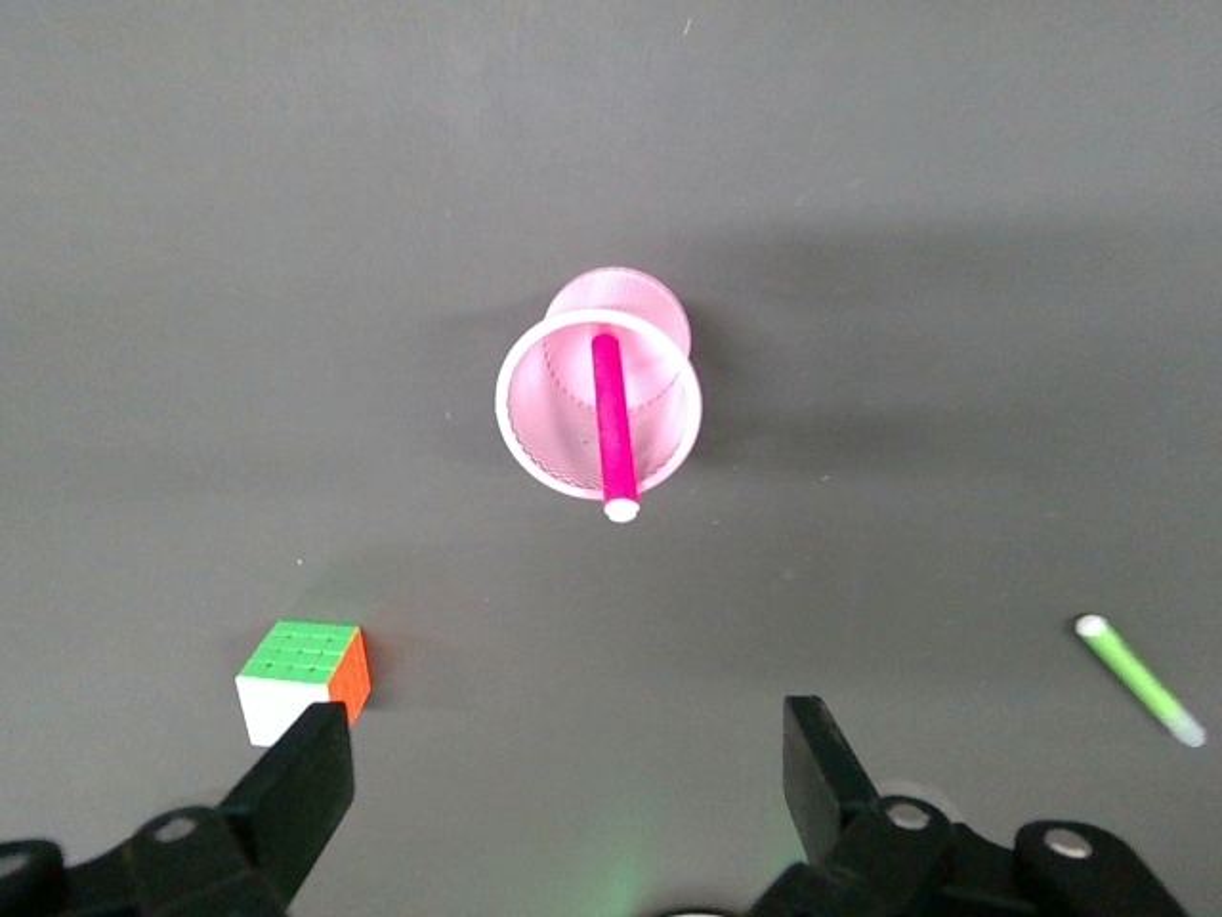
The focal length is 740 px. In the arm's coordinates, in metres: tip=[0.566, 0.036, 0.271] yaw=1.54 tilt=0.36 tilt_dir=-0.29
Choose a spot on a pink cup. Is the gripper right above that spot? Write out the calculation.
Pink cup: at (583, 438)
Spot straight below the gripper: (629, 444)
Gap right in the picture ≈ -0.029 m
Gap up in the picture ≈ -0.023 m
Picture right, in the arm's axes = (cos(yaw), sin(yaw)) = (cos(1.54), sin(1.54)) = (0.031, 1.000)
Picture up, in the arm's axes = (-sin(yaw), cos(yaw)) = (-1.000, 0.031)
Move = gap right × picture right + gap up × picture up = -0.029 × (0.031, 1.000) + (-0.023) × (-1.000, 0.031) = (0.022, -0.030) m
Target = tip + move = (0.566, 0.036) + (0.022, -0.030) = (0.588, 0.006) m
Length of the move = √(0.022² + (-0.030)²) = 0.037 m
Lined up (within 0.02 m)? 0.037 ≥ 0.02, so no
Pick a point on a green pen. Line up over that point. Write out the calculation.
Green pen: at (1093, 629)
Spot straight below the gripper: (629, 444)
Gap right in the picture ≈ 0.283 m
Gap up in the picture ≈ -0.165 m
Picture right, in the arm's axes = (cos(yaw), sin(yaw)) = (cos(1.54), sin(1.54)) = (0.031, 1.000)
Picture up, in the arm's axes = (-sin(yaw), cos(yaw)) = (-1.000, 0.031)
Move = gap right × picture right + gap up × picture up = 0.283 × (0.031, 1.000) + (-0.165) × (-1.000, 0.031) = (0.174, 0.278) m
Target = tip + move = (0.566, 0.036) + (0.174, 0.278) = (0.740, 0.314) m
Length of the move = √(0.174² + 0.278²) = 0.328 m
Lined up already (within 0.02 m)? 0.328 ≥ 0.02, so no
